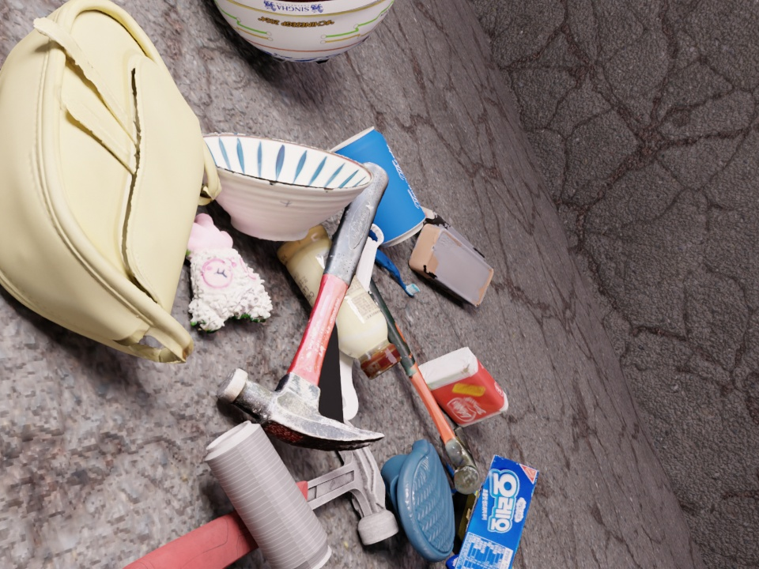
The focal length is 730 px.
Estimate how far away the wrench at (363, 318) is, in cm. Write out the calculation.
Edge pixels: (374, 225), (346, 422)
Physical size parallel to the image plane ≈ 21.6 cm
Size in the image = √((374 − 346)² + (422 − 225)²) = 199 px
Distance = focal length × physical size / size in the image = 730 × 21.6 / 199 = 79.2 cm
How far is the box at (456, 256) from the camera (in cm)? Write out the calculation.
Edge pixels: (417, 237), (490, 281)
Physical size parallel to the image plane ≈ 13.5 cm
Size in the image = √((490 − 417)² + (281 − 237)²) = 85 px
Distance = focal length × physical size / size in the image = 730 × 13.5 / 85 = 115.9 cm
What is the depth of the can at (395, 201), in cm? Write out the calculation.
Edge pixels: (353, 136), (409, 238)
Physical size parallel to the image plane ≈ 15.4 cm
Size in the image = √((409 − 353)² + (238 − 136)²) = 116 px
Distance = focal length × physical size / size in the image = 730 × 15.4 / 116 = 96.9 cm
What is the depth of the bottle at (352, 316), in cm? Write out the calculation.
Edge pixels: (308, 231), (394, 365)
Physical size parallel to the image plane ≈ 16.0 cm
Size in the image = √((394 − 308)² + (365 − 231)²) = 159 px
Distance = focal length × physical size / size in the image = 730 × 16.0 / 159 = 73.5 cm
